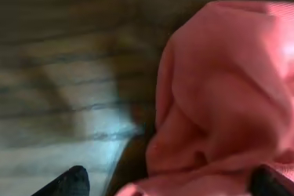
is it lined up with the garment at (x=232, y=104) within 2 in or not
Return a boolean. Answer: true
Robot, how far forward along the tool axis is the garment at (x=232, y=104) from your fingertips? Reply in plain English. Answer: The along-axis distance from the fingertips to the garment at (x=232, y=104) works out to 14 mm.
